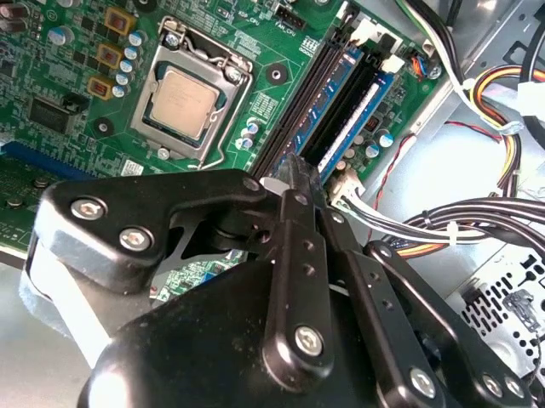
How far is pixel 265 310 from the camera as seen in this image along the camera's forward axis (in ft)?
0.254

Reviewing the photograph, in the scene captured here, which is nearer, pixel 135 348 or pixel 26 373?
pixel 135 348

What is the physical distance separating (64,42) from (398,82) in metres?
0.174

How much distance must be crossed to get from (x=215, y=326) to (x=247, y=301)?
0.012m

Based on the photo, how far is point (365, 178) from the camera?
0.214m

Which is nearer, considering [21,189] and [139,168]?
[21,189]

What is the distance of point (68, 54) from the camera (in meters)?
0.174

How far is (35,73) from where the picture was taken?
179mm

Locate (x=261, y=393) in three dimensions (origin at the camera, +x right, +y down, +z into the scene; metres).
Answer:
(-0.002, 0.035, 0.060)

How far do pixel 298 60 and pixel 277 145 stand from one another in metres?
0.048

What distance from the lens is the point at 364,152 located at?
201mm

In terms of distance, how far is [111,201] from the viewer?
0.271ft

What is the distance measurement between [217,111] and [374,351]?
0.148 metres

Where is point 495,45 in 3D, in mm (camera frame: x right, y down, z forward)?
(120, -84, 178)

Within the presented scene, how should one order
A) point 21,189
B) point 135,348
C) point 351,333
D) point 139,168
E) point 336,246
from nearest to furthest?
point 135,348 < point 351,333 < point 336,246 < point 21,189 < point 139,168

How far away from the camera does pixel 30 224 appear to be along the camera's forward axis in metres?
0.163

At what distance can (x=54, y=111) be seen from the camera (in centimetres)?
18.9

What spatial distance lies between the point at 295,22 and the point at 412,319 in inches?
5.68

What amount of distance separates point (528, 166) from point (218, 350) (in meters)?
0.188

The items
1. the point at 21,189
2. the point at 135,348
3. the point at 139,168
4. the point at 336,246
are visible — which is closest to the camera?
the point at 135,348

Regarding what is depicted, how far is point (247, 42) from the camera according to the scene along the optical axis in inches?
6.80

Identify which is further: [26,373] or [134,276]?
[26,373]

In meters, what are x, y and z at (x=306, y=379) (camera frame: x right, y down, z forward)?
(0.006, 0.033, 0.063)
